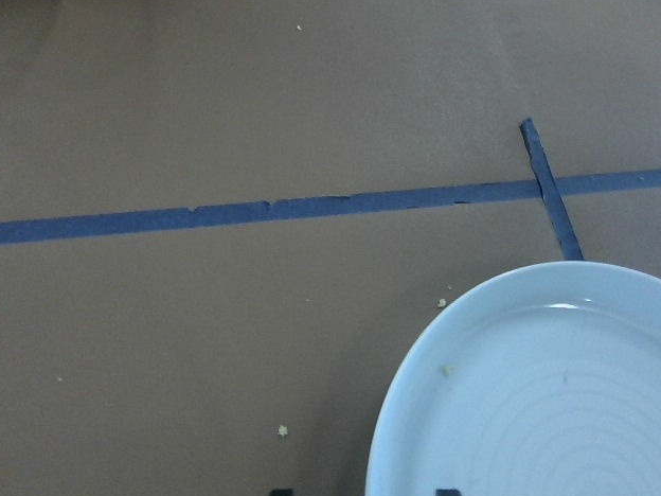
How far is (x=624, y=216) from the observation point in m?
0.239

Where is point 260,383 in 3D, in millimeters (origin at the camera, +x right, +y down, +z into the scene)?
(-26, 51, 185)

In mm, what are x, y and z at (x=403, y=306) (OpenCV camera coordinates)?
(30, 25, 205)

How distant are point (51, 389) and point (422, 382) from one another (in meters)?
0.133

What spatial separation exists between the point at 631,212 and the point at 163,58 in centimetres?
24.0

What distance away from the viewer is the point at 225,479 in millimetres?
171

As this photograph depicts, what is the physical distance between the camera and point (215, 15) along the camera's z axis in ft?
0.831

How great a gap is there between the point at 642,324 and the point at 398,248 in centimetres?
10.4

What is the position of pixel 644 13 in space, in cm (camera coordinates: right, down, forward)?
(19.5, -14.6, 30.5)

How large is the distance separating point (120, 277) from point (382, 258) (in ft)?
0.352

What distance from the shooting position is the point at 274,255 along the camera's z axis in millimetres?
206

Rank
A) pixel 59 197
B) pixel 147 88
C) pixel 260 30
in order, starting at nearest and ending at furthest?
pixel 59 197
pixel 147 88
pixel 260 30

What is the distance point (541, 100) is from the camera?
0.861 ft

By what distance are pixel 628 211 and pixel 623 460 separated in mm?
118

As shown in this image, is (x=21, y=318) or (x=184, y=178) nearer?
(x=21, y=318)

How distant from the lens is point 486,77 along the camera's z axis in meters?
0.263

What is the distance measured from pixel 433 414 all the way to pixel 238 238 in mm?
104

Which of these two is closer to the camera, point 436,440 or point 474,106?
point 436,440

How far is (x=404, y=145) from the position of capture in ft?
0.780

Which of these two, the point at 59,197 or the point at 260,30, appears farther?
the point at 260,30

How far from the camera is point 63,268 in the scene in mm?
192

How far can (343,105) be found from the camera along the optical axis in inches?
9.53

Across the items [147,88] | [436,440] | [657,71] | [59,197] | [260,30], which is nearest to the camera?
[436,440]
